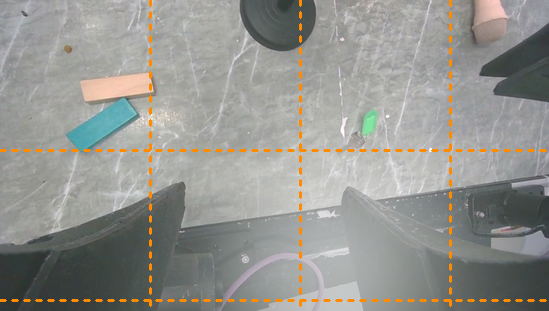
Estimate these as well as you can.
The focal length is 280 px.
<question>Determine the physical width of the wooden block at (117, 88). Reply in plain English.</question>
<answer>Edge to edge, the wooden block at (117, 88) spans 1 inch.</answer>
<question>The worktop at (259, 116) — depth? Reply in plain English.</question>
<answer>The depth of the worktop at (259, 116) is 15 inches.</answer>
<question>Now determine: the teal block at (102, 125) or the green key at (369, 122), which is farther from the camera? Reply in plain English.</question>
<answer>Depth comparison of the teal block at (102, 125) and the green key at (369, 122): the farther is the green key.</answer>
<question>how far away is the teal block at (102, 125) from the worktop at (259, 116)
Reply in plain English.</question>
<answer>The worktop at (259, 116) and the teal block at (102, 125) sit about 8 inches from each other.</answer>
